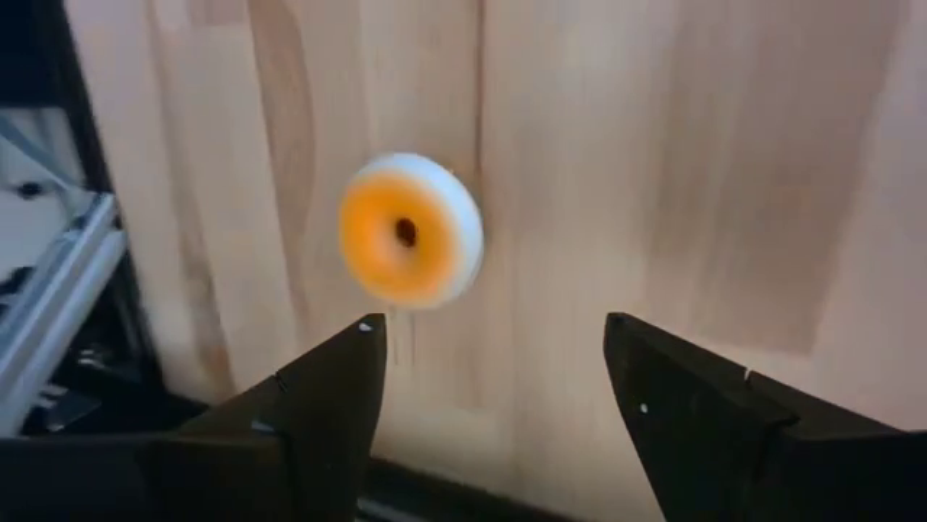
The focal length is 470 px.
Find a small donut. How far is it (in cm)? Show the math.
Position in the image: (410, 224)
Opposite edges: (411, 154), (411, 306)
Span in the image = 306 - 154 = 152 px
Actual span: about 5.0 cm
Distance from the camera = focal length * actual span / span in the image = 470 * 5.0 / 152 = 15.5 cm
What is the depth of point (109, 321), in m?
0.23
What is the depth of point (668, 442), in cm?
8.1
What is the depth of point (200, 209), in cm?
20.1
